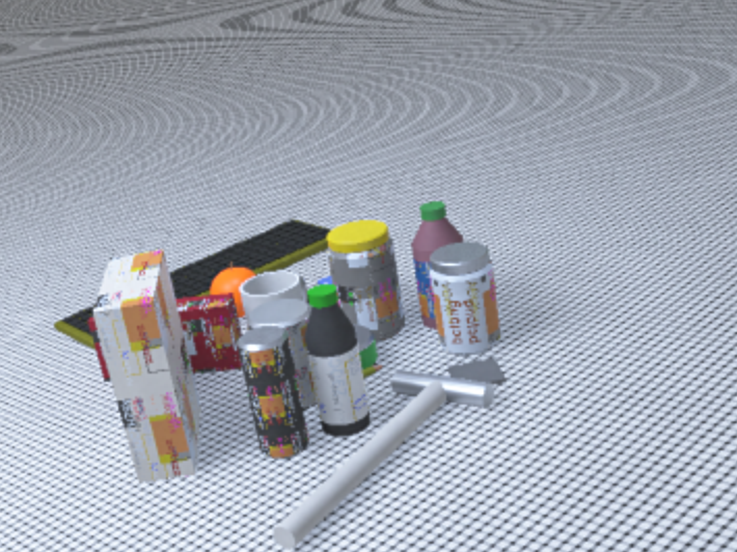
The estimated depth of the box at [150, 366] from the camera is 1.19 m.
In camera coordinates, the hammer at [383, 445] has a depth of 1.20 m.
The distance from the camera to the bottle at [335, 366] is 1.24 m.
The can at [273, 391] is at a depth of 1.21 m.
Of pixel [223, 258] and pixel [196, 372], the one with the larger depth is pixel [223, 258].
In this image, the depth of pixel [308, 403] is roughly 1.33 m.
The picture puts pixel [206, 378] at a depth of 1.45 m.
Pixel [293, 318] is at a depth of 1.30 m.
